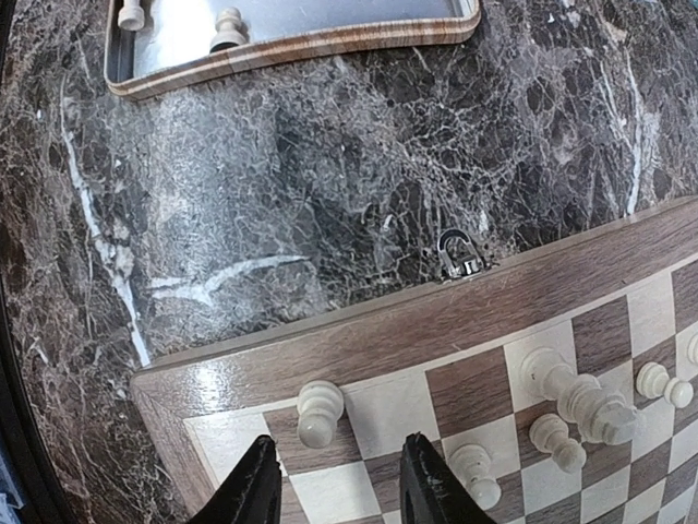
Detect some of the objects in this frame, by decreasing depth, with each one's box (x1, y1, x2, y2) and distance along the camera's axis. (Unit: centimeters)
- wooden tray: [105, 0, 481, 100]; 14.4 cm
- white chess pawn: [210, 8, 246, 52]; 13.1 cm
- wooden chess board: [132, 200, 698, 524]; 12.6 cm
- white chess pawn: [448, 444, 502, 510]; 11.9 cm
- white chess pawn: [297, 381, 345, 449]; 11.9 cm
- white chess pawn: [529, 414, 587, 474]; 11.8 cm

